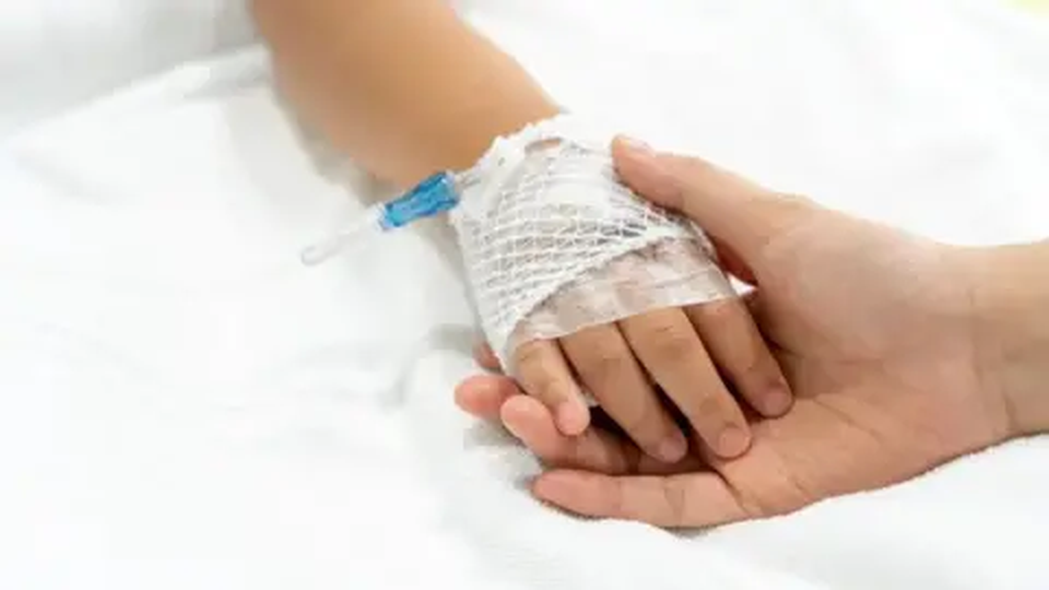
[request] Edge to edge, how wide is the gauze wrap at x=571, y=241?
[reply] 72 millimeters.
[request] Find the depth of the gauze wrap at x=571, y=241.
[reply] 633 millimeters.
